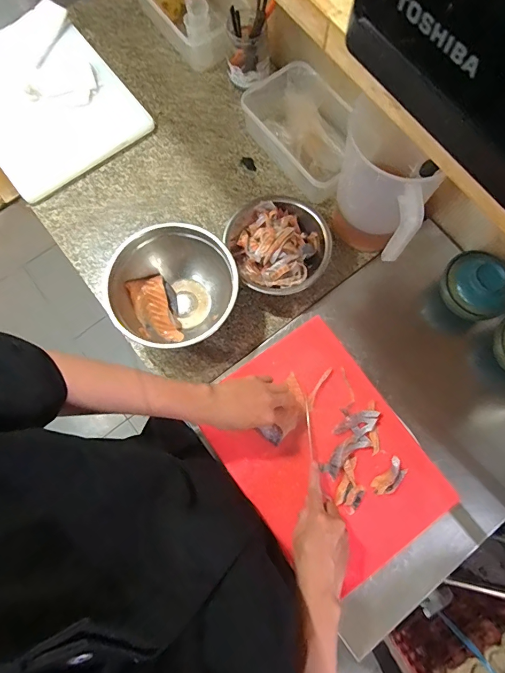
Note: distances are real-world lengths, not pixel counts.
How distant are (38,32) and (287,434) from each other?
1.02 m

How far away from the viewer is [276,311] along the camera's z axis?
747 mm

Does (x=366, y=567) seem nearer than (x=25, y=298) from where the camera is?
Yes

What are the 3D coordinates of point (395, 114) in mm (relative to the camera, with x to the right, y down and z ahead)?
(77, -119, 210)

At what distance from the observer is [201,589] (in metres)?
0.35

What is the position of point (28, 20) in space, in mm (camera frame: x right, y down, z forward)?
(-501, -708, 917)

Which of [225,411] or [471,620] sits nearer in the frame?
[225,411]

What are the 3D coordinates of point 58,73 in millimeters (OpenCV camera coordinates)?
(-416, -566, 879)

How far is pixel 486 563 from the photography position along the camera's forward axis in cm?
129.7

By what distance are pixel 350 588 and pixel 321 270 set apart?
50.6 cm

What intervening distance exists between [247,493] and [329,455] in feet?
0.48

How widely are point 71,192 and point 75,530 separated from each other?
0.72m

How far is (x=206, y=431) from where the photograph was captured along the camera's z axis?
674 millimetres

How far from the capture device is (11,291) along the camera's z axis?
186.2cm

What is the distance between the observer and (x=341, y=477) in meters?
0.64

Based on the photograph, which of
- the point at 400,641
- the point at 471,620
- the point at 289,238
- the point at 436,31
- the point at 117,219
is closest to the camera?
the point at 436,31

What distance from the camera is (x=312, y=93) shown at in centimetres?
80.0

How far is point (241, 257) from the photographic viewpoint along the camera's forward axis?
2.481ft

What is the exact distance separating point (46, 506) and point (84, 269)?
576mm

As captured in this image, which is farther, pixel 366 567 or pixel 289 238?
pixel 289 238

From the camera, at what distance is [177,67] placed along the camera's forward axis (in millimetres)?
940

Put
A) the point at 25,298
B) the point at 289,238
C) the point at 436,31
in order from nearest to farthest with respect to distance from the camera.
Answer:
the point at 436,31
the point at 289,238
the point at 25,298

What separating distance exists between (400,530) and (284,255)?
0.49 meters
